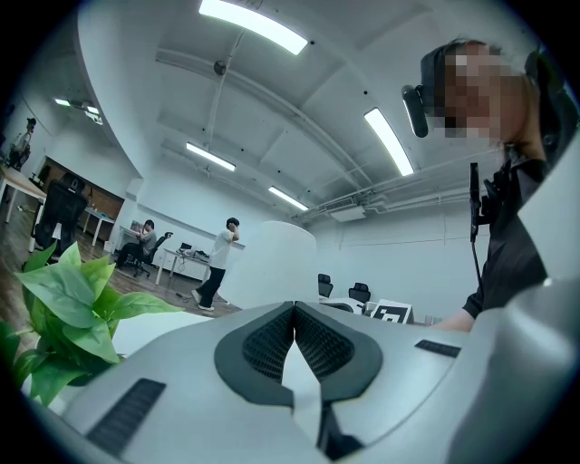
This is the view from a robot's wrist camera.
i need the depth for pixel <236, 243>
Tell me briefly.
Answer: Estimated at 4.13m.
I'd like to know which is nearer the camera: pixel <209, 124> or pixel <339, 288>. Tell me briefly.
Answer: Pixel <209, 124>, by the look of it.
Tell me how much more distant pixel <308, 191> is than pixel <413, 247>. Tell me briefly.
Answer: Pixel <308, 191> sits 1.73m further back.
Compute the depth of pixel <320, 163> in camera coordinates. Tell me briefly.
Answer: Around 2.93m.
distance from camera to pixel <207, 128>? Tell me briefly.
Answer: Depth: 2.41m.
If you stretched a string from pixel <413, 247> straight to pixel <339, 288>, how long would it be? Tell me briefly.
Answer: It comes to 2.03m.
